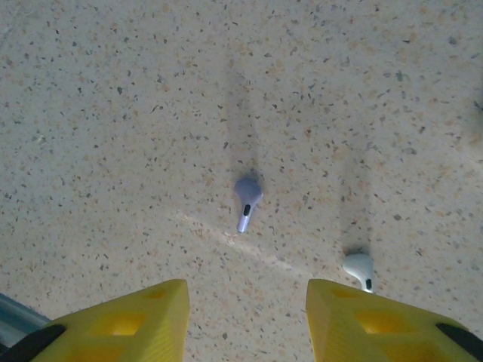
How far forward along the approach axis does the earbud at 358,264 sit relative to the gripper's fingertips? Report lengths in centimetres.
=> roughly 5.9cm
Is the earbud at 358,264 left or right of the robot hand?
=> right
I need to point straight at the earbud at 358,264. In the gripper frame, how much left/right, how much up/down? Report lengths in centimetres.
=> right 6.3cm; down 4.0cm
